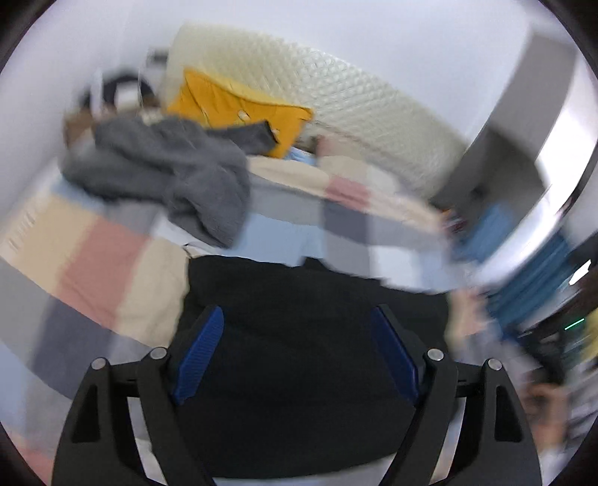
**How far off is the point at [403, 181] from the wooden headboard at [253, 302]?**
There isn't a wooden headboard in this view.

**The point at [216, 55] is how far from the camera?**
The depth is 73.2 centimeters.

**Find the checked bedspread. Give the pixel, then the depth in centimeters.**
[104, 269], 32.9 centimeters

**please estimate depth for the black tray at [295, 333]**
I can't answer that: there isn't a black tray in the photo.

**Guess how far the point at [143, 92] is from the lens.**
80.6 centimeters.

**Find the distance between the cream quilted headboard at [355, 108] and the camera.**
94.9 centimeters or so.

